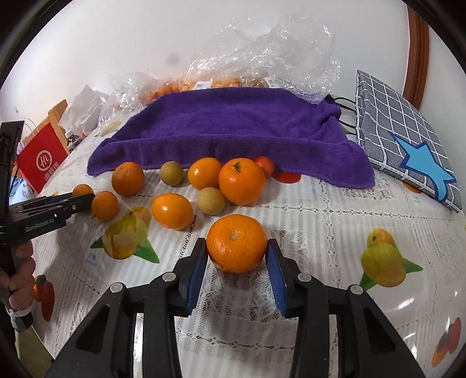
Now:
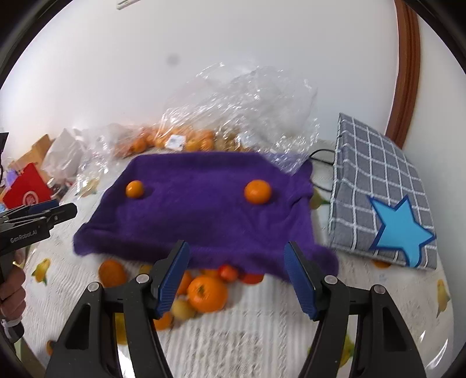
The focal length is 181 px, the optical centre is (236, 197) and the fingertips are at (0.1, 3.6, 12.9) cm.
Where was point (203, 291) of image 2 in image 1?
[239, 167]
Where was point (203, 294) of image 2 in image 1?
[239, 170]
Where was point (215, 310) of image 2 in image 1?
[249, 203]
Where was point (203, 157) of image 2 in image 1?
[232, 91]
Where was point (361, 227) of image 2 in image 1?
[388, 149]
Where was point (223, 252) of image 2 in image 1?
[261, 139]
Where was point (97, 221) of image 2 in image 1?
[119, 138]
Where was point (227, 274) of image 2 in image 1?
[264, 164]
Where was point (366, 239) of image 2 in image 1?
[395, 158]
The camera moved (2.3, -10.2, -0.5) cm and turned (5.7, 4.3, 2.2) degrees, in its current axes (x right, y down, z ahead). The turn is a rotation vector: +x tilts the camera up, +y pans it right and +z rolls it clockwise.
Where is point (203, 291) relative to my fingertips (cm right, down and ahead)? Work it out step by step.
Match in image 1: (239, 167)
Lens distortion: too large to triangulate
Estimated depth ≈ 15.7 cm
Right of the camera ≈ -3.2 cm
Down from the camera ≈ 9.2 cm
Offset = (right, down, depth) - fingertips = (-3.2, 9.2, 15.7) - (0.1, 3.6, 12.9) = (-3.3, 5.6, 2.8) cm
Between the fingers? no
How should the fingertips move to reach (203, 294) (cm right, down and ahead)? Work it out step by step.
Match in image 1: (239, 170)
Lens distortion: too large to triangulate
Estimated depth ≈ 15.6 cm
Right of the camera ≈ -3.2 cm
Down from the camera ≈ 9.4 cm
Offset = (right, down, depth) - fingertips = (-3.2, 9.4, 15.6) - (0.1, 3.6, 12.9) = (-3.3, 5.8, 2.7) cm
Between the fingers? no
